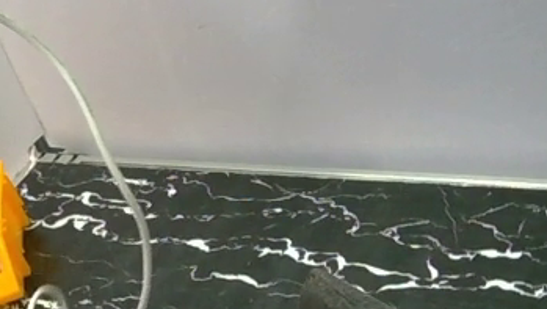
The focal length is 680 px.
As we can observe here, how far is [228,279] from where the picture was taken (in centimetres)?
62.0

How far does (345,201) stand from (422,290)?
0.13m

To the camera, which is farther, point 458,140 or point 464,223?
point 458,140

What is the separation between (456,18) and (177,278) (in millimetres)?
328

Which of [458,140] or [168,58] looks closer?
[458,140]

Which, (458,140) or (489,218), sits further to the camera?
(458,140)

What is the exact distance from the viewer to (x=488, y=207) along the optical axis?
63.1 cm

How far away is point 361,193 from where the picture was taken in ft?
2.23

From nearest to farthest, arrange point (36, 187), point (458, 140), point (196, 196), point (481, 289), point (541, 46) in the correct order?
point (481, 289)
point (541, 46)
point (458, 140)
point (196, 196)
point (36, 187)

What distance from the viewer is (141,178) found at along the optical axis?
0.78 m

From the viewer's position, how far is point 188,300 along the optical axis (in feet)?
1.99

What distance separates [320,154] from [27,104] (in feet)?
1.34

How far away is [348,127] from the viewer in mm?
720

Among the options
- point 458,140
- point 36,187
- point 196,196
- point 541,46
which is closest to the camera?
point 541,46

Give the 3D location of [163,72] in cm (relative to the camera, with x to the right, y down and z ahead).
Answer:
(-12.4, -9.1, 76.1)

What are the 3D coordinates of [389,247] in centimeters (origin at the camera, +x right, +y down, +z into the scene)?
(9.6, 8.1, 61.5)

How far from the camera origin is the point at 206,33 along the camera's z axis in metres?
0.71

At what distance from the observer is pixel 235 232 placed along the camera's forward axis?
0.67 meters

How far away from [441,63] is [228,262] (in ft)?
0.84

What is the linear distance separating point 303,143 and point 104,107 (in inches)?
10.13

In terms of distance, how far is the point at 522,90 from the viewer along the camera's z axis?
25.02 inches

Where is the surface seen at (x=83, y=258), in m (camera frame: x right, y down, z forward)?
(-0.198, 0.108, 0.686)

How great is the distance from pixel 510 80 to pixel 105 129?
1.534ft
